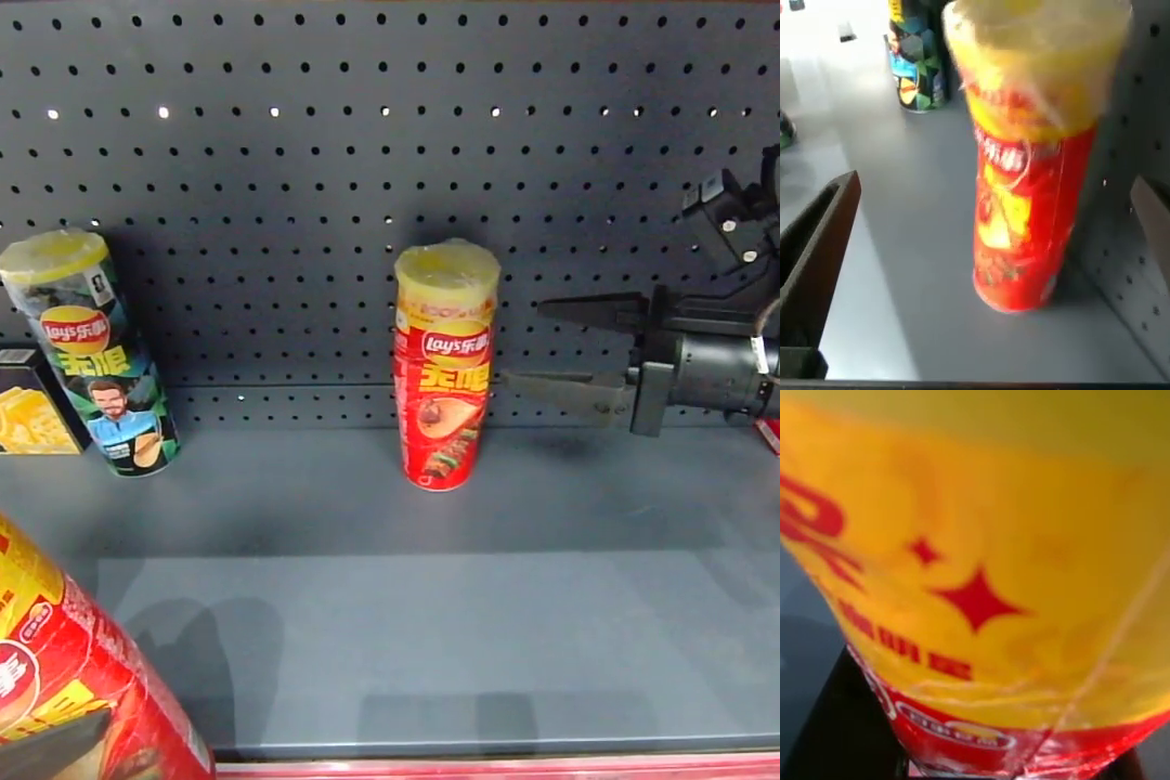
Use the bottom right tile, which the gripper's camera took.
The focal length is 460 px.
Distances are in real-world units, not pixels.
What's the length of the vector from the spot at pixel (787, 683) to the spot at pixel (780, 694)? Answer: 0.7 centimetres
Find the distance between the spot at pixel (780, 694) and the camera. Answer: 23.4 centimetres
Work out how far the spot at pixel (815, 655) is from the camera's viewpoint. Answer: 24.9 centimetres
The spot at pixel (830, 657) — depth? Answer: 25.0 centimetres
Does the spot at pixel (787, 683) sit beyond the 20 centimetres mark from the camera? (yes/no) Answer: Yes
